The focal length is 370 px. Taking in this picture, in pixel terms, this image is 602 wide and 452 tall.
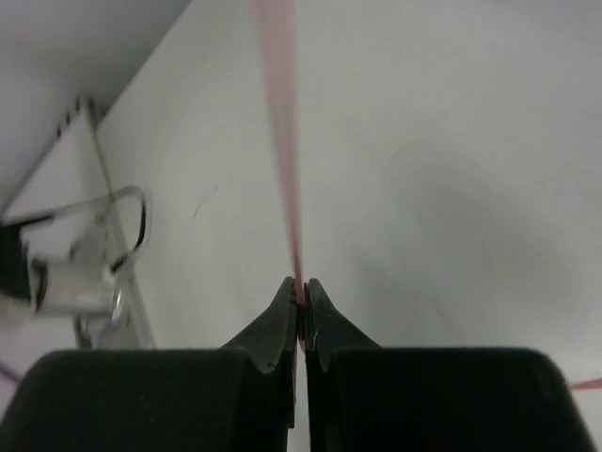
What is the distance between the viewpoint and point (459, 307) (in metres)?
0.234

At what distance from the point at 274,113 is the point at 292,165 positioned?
61 mm

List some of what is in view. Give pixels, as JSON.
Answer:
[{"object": "cable", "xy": [283, 141]}]

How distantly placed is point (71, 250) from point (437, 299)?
0.468 meters

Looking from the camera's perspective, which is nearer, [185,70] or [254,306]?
[254,306]

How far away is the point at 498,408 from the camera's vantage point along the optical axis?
31mm

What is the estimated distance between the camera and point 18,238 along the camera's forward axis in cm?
33.7

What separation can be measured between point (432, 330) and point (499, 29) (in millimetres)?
211

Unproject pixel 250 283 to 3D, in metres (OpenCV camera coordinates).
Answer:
(-0.045, 0.047, 0.329)

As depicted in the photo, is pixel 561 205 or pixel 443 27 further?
pixel 443 27

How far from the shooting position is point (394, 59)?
292 mm

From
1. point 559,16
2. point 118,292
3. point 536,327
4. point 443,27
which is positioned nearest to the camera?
point 536,327

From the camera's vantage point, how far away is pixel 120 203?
18.17 inches

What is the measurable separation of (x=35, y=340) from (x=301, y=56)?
497mm

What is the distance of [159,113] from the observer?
1.489 feet

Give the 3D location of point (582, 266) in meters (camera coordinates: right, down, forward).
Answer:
(0.158, 0.020, 0.204)

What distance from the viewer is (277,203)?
32.9 centimetres

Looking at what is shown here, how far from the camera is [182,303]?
372 mm
